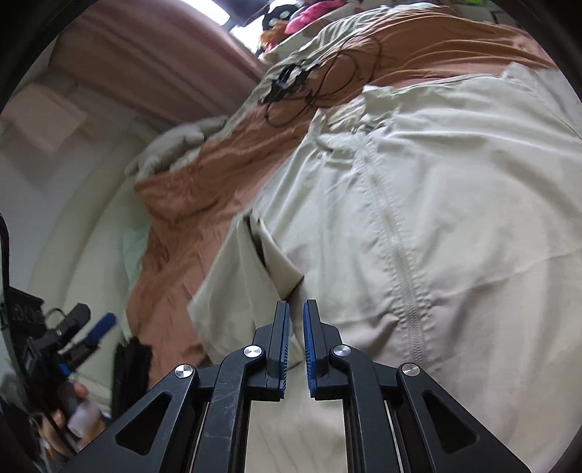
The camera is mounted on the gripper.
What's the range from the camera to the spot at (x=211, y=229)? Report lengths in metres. That's 0.618 metres.
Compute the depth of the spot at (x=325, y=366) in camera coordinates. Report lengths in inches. Roughly 2.9 inches from the viewpoint.
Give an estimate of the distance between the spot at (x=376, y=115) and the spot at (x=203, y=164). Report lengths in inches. Somewhere around 23.9 inches.
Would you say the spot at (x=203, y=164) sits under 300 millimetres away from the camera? no
